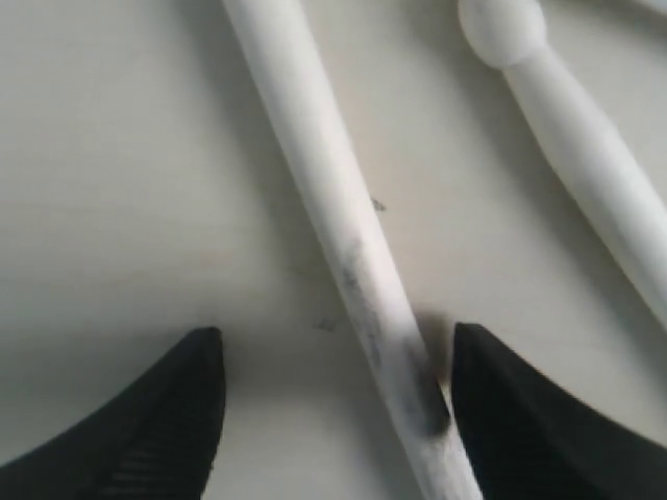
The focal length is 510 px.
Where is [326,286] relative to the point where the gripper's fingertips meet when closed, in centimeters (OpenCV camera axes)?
(-0.3, -1.8, 0.1)

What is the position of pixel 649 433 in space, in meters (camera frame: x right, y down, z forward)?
(0.084, 0.054, 0.136)

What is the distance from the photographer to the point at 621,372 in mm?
130

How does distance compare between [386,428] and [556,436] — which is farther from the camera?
[386,428]

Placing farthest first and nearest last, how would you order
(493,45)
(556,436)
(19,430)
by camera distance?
(19,430)
(493,45)
(556,436)

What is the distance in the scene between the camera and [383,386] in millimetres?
123

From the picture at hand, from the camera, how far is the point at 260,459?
0.434 feet

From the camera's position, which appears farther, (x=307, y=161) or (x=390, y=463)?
(x=390, y=463)

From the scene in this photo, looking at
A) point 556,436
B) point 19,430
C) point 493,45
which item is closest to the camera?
point 556,436

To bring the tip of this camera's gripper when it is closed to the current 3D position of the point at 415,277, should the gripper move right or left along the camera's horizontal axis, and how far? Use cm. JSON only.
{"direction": "right", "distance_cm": 1.8}

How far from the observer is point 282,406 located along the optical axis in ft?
0.42

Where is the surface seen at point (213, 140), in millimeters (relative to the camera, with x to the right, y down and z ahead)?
(-25, -18, 109)

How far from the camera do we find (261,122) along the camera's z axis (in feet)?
0.36

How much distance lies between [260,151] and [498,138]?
0.05m

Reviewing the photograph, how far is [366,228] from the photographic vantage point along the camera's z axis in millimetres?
115

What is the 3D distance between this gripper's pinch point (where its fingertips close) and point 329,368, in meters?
0.007

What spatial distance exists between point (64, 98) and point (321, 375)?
0.276ft

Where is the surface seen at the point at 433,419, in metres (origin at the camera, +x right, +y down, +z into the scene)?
(0.024, 0.046, 0.123)

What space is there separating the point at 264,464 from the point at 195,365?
4.9 cm

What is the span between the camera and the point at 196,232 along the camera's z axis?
0.12 metres

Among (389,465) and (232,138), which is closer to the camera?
(232,138)

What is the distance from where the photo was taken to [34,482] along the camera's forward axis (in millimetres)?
62

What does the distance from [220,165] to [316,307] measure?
4.0cm

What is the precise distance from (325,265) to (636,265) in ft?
0.23

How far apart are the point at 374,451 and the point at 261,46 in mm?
102

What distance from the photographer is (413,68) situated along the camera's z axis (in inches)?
4.23

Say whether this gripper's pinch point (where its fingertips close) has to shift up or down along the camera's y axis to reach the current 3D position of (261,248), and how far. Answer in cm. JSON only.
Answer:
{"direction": "up", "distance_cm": 2.7}
